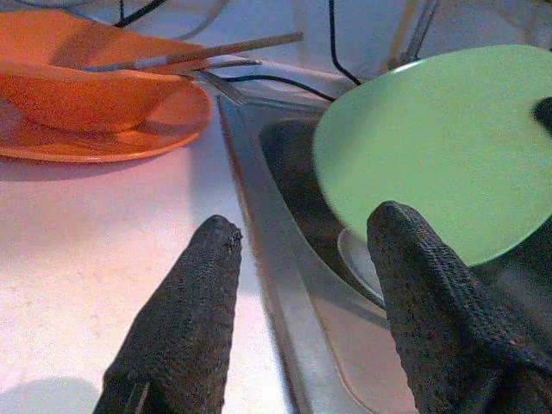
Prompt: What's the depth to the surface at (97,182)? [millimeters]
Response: 219

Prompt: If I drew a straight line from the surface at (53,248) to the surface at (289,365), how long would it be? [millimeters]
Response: 123

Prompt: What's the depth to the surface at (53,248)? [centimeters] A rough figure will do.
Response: 17

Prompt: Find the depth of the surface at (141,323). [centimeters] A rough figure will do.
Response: 6

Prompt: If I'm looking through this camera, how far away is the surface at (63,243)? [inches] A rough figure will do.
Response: 7

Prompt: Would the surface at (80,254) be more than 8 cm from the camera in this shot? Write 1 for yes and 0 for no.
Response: 1

